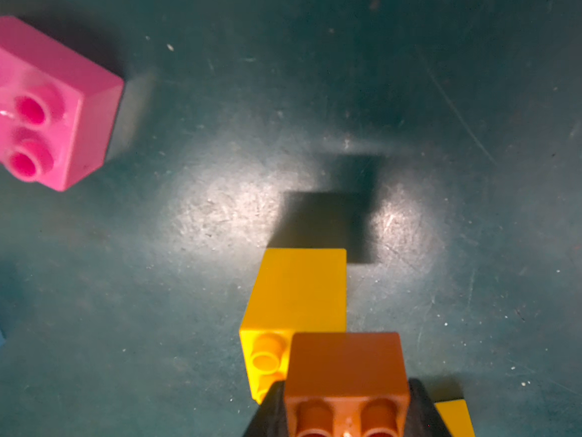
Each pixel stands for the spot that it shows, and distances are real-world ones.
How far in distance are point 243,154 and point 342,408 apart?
0.078 metres

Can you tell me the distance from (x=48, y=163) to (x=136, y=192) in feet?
0.097

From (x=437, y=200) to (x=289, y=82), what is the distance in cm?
6.3

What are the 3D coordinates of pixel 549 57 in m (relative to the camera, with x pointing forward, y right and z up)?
(0.089, 0.076, 0.044)

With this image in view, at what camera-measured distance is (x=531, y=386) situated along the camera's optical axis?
15.6cm

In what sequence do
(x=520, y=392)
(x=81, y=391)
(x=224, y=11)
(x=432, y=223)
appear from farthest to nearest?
1. (x=81, y=391)
2. (x=520, y=392)
3. (x=432, y=223)
4. (x=224, y=11)

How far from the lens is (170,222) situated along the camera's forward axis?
0.441 feet

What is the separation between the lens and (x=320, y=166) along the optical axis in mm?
115

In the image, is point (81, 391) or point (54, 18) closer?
point (54, 18)

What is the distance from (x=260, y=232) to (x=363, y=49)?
7.0 centimetres

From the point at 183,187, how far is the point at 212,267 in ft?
0.112

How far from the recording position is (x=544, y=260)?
0.121 meters

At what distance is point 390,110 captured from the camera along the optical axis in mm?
102

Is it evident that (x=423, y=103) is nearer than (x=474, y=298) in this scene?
Yes

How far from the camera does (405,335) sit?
0.149 metres

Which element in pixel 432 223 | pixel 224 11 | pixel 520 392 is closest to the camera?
pixel 224 11

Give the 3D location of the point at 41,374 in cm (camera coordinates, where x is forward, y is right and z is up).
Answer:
(19.1, -12.5, -7.4)

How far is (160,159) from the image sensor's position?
12.2cm

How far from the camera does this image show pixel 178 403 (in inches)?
7.56

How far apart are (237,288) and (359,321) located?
55 millimetres

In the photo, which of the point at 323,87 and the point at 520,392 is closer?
the point at 323,87

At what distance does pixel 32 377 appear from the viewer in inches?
7.58

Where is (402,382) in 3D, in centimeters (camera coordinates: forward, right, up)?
(8.3, 2.8, -3.9)
